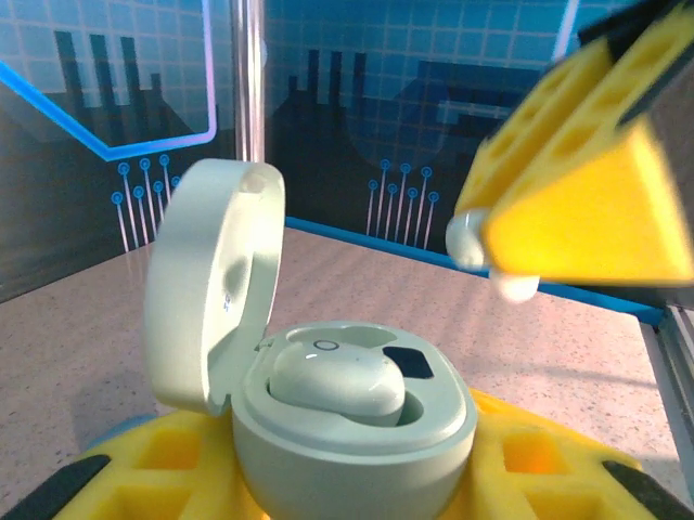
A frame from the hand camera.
measured depth of the charging case (centimeters)	5
